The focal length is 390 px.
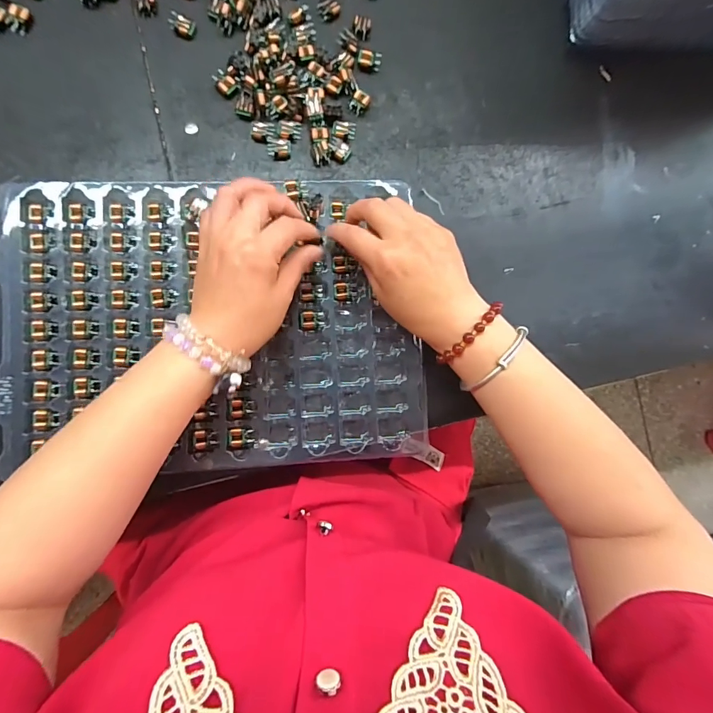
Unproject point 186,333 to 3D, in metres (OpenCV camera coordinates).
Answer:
(-0.112, -0.015, 0.252)

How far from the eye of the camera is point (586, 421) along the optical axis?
27.1 centimetres

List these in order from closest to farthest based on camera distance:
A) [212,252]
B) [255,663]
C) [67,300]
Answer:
1. [255,663]
2. [212,252]
3. [67,300]

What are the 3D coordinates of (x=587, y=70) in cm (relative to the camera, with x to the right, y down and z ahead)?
(22.2, -27.9, 37.9)

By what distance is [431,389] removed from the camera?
1.141 feet

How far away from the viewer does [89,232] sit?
12.08 inches

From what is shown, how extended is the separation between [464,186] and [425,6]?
17.4 centimetres

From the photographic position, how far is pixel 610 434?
10.70 inches

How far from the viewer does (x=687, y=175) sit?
39.7 cm

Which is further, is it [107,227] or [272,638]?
[107,227]

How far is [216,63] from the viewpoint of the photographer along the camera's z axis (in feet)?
1.089

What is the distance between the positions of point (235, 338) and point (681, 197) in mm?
447

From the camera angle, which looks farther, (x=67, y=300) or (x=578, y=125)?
(x=578, y=125)

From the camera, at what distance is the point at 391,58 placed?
354 mm

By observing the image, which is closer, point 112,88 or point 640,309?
point 112,88

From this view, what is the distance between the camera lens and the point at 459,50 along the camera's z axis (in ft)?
1.194

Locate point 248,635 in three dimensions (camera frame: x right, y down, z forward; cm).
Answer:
(-5.1, 13.0, 18.6)

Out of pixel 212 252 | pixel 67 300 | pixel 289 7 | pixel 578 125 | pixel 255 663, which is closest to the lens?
pixel 255 663

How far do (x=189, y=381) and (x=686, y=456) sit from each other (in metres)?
1.405

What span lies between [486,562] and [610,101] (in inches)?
30.24

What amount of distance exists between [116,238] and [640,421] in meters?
1.333

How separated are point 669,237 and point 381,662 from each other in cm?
43.9

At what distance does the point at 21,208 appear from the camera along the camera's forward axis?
0.973 ft
